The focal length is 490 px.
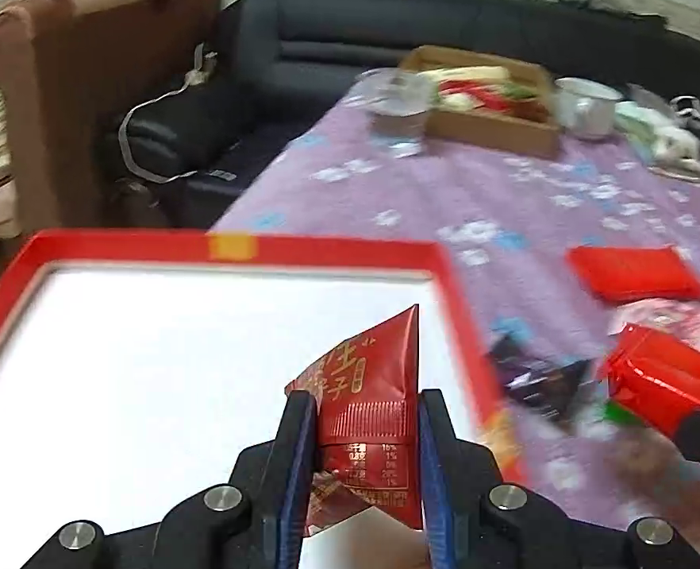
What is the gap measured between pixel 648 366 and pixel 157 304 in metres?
0.244

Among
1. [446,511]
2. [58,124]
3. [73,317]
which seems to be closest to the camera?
[446,511]

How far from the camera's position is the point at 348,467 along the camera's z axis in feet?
0.354

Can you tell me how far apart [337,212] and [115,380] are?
209 mm

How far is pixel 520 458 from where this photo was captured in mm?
210

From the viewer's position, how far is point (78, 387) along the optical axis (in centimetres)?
21.1

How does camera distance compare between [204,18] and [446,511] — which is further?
[204,18]

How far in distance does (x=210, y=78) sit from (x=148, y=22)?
284mm

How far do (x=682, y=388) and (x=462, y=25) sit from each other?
1477 mm

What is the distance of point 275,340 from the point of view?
251 mm

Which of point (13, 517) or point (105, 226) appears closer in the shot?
point (13, 517)

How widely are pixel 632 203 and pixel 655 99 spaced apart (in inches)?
37.70

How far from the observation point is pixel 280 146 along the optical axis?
1.333 meters

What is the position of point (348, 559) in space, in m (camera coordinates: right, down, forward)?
(-0.001, 0.103, 0.164)

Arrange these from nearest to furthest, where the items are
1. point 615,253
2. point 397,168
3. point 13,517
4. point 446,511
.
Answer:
point 446,511
point 13,517
point 615,253
point 397,168

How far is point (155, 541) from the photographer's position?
6.7 centimetres

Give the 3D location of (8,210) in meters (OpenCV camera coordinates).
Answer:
(-0.997, -0.209, 1.162)

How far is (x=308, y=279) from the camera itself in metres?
0.289

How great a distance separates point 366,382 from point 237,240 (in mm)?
183

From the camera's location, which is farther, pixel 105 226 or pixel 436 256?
pixel 105 226

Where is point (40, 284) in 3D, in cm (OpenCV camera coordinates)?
(-19.4, 0.1, 26.2)

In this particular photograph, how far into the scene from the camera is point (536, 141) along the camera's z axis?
479mm

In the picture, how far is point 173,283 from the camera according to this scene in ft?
0.906
